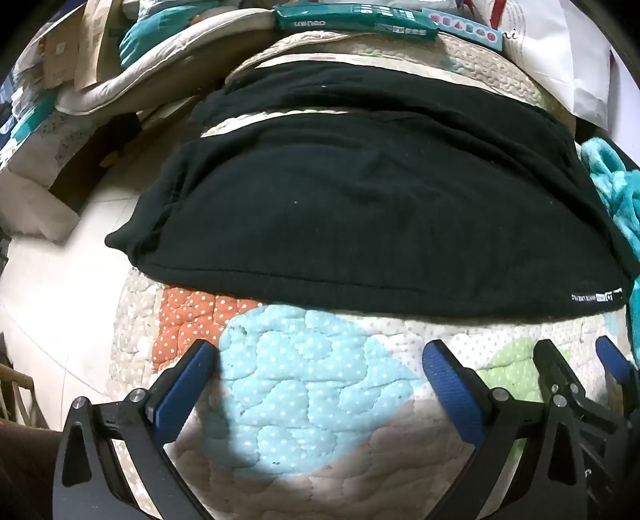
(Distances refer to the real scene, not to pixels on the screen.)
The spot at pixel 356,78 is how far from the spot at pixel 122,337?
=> 31.4 cm.
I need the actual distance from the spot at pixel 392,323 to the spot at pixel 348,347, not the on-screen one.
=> 2.4 cm.
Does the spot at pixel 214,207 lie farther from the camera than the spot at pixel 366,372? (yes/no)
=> Yes.
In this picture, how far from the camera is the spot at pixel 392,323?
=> 10.9 cm.
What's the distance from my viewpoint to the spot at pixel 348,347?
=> 10.4 cm.
